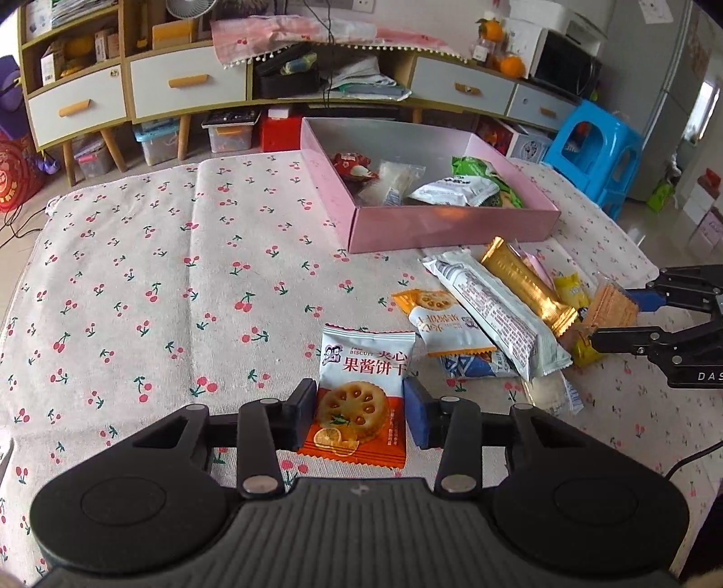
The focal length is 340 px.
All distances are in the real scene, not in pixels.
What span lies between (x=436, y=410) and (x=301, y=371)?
4.28 inches

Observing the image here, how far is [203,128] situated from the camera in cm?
97.1

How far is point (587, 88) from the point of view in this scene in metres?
1.025

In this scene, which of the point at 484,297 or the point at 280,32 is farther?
the point at 280,32

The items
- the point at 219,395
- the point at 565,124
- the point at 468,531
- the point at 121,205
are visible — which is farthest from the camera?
the point at 565,124

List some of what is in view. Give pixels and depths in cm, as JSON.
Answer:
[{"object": "biscuit packet", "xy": [362, 394], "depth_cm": 14.7}, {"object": "pink box", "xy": [452, 226], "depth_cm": 28.4}]

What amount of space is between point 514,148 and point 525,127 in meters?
0.132

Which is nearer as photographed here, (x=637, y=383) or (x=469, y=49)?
(x=637, y=383)

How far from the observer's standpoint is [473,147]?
1.408ft

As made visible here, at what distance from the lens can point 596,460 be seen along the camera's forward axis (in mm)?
58

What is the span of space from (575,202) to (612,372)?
32.4 centimetres

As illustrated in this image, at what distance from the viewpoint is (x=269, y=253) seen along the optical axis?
0.259 m

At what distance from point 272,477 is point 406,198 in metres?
0.339

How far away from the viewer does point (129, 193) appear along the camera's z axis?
0.292 m

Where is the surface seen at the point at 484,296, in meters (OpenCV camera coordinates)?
(0.085, -0.007, 0.217)

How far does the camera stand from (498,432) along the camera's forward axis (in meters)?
0.090

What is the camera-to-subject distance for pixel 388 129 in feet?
1.274

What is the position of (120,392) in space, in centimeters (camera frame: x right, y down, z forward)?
(-14.8, 5.3, 16.7)
